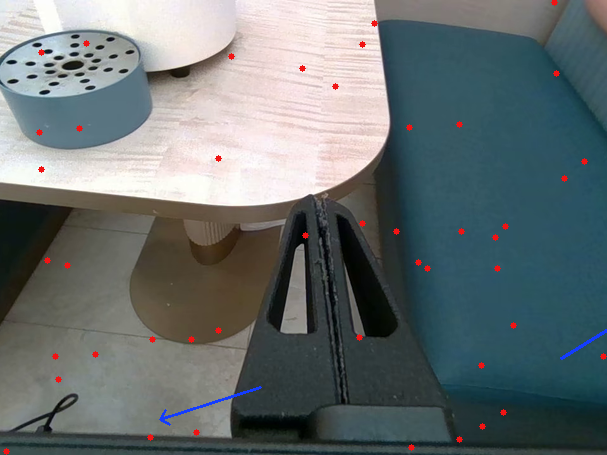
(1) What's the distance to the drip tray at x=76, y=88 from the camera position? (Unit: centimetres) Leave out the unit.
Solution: 32.0
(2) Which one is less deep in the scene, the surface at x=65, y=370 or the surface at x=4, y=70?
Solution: surface at x=4, y=70
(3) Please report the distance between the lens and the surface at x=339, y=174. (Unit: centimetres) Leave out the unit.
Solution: 34.8
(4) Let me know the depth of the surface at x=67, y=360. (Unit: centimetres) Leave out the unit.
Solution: 95.2
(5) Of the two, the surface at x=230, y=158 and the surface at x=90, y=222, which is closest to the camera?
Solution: surface at x=230, y=158
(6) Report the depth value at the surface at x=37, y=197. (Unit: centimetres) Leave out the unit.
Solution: 31.7
